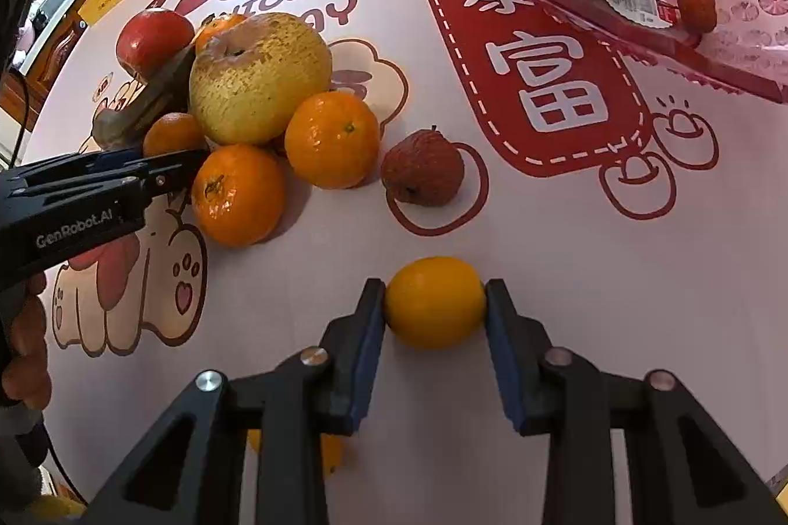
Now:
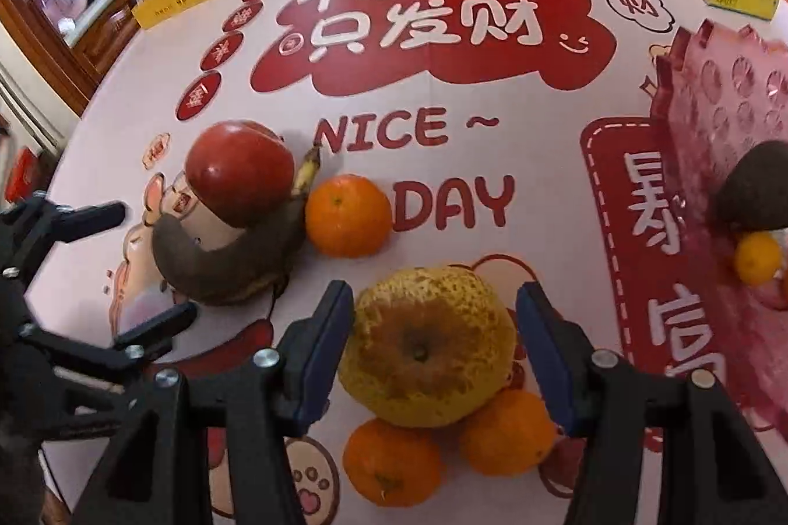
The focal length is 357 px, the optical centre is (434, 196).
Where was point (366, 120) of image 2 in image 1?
[252, 2]
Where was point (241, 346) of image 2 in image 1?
hidden
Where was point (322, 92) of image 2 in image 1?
out of view
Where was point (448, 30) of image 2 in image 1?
out of view
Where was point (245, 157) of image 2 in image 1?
[156, 29]
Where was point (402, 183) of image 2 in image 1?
hidden
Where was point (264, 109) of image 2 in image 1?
hidden
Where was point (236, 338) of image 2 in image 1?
hidden
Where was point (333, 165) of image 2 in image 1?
hidden
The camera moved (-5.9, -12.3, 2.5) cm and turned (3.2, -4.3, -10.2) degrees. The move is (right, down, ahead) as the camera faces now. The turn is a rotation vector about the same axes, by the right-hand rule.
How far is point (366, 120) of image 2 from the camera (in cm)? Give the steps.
Same point in image 1: (252, 2)
Lens distortion: too large to triangulate
Estimated depth ≈ 23.6 cm
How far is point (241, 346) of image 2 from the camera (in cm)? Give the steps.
Same point in image 1: hidden, so can't triangulate
Estimated depth ≈ 17.0 cm
